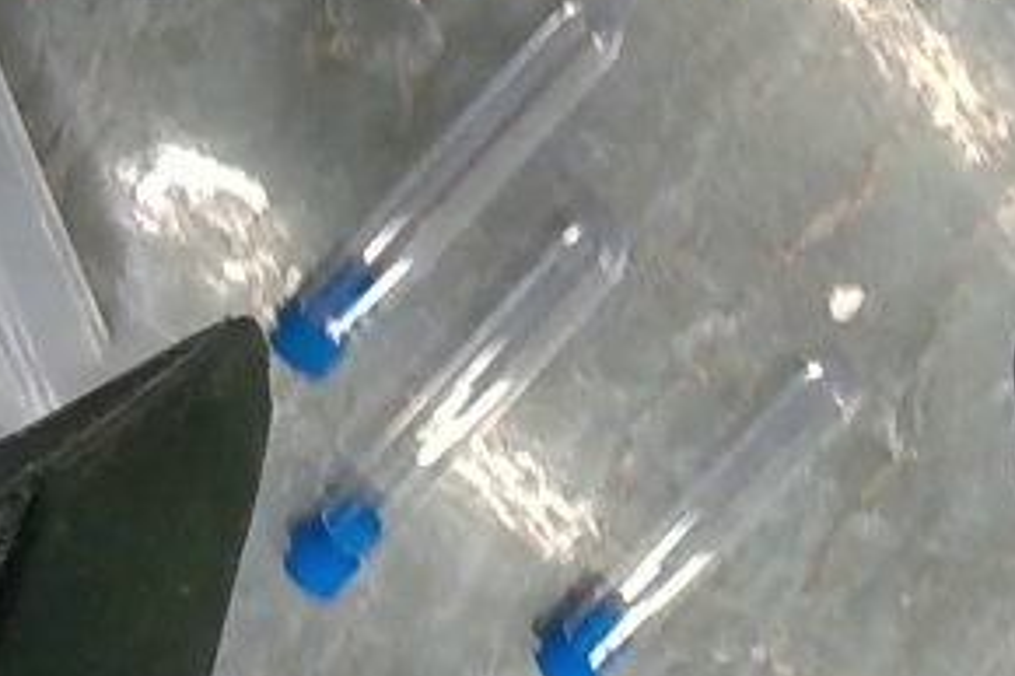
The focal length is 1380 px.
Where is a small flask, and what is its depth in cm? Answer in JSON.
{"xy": [470, 162], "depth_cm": 25.1}
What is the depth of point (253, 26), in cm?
23.9
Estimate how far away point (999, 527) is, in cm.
29.1
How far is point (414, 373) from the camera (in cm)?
25.9
